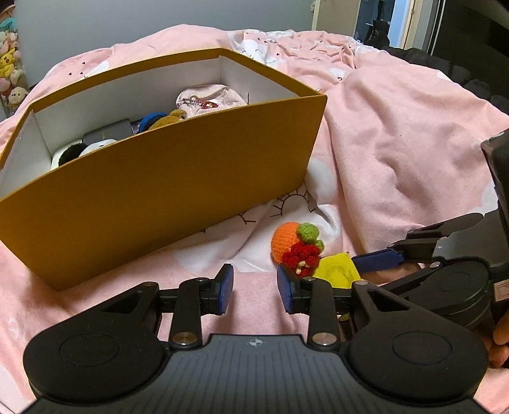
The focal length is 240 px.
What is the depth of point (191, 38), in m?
0.408
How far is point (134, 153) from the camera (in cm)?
12.9
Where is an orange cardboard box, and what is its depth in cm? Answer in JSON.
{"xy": [178, 178], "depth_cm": 16.5}
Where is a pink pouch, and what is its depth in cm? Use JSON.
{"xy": [207, 99], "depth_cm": 28.7}
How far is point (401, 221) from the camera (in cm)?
19.9
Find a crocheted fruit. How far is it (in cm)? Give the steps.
Location: (293, 242)
Endpoints: (272, 239), (319, 255)
Size in pixels = sqrt((319 - 272)^2 + (255 - 239)^2) = 50 px
True size ≈ 4.4 cm
Distance = focal length * true size / size in pixels = 240 * 4.4 / 50 = 21.1 cm
